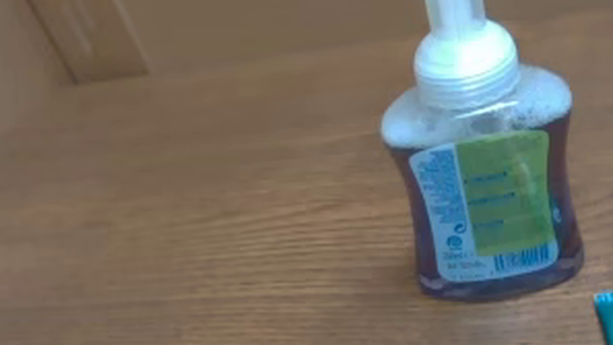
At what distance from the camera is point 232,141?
545mm

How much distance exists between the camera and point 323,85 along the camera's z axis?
581mm

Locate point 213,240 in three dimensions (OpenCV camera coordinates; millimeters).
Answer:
(-59, 45, 438)

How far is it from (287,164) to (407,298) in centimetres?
17.9

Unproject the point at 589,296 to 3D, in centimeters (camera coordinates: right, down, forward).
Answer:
(13.4, 5.8, 30.2)

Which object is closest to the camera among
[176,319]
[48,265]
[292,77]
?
[176,319]

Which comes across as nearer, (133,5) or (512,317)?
(512,317)

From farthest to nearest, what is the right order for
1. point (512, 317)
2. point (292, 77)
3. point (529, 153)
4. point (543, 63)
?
point (292, 77) > point (543, 63) > point (512, 317) > point (529, 153)

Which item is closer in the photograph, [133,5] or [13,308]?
[13,308]

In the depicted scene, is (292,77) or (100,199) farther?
(292,77)

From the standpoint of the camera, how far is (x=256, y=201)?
18.14 inches

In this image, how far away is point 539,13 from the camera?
0.569 meters

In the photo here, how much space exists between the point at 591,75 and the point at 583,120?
0.061 m

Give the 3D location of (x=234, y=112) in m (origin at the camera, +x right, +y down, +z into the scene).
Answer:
(-0.060, -0.050, 0.589)

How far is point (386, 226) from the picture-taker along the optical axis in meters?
0.396

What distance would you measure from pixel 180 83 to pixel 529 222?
45.7cm

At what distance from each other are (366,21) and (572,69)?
20.5 cm

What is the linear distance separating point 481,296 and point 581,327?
51 mm

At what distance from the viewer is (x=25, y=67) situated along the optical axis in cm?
73.5

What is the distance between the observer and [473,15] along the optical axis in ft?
0.857

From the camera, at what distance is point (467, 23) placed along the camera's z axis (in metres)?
0.261

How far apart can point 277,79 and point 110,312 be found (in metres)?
0.287

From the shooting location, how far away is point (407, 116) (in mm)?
286
